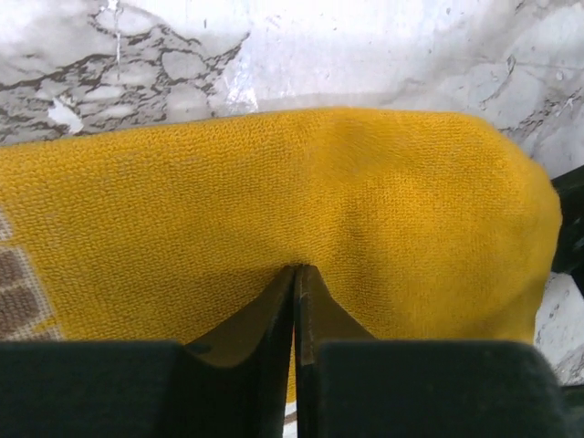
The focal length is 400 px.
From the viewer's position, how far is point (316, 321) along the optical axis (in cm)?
8.9

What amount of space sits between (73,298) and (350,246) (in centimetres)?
9.0

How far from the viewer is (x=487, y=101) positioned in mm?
179

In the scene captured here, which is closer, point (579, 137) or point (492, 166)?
point (492, 166)

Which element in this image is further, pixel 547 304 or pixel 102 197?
pixel 547 304

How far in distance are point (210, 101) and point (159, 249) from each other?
4.8 centimetres

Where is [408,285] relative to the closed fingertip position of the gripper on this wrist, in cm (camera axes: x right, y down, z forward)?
(4.5, 0.6, 0.5)

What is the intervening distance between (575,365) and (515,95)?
0.225 m

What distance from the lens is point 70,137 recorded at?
0.112 metres

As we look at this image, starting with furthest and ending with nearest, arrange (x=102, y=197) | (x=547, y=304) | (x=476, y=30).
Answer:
(x=547, y=304)
(x=476, y=30)
(x=102, y=197)

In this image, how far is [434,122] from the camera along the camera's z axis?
0.145 meters

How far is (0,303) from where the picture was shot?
0.108m

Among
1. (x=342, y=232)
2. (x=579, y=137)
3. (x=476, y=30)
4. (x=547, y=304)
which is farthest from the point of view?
(x=547, y=304)

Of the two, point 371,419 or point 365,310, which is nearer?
point 371,419

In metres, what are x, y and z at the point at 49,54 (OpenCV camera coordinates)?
(-0.062, -0.042, 0.105)

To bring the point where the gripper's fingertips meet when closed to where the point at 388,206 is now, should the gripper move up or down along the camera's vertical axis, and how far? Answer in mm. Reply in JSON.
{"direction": "up", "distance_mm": 25}

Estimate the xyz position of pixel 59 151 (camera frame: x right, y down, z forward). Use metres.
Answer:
(-0.060, -0.018, 0.106)

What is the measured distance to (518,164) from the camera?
0.151 m

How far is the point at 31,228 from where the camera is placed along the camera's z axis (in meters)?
0.106

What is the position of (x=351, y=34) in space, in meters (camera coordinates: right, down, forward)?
(0.022, -0.066, 0.141)

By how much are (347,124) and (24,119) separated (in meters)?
0.093

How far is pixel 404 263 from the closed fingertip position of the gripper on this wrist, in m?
0.043

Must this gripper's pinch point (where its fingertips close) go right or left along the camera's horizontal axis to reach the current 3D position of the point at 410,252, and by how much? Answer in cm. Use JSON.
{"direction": "right", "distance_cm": 4.4}

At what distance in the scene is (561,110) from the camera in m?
0.206

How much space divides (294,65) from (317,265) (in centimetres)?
7.0

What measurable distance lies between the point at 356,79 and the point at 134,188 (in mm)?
87

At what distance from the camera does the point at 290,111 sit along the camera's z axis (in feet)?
0.430
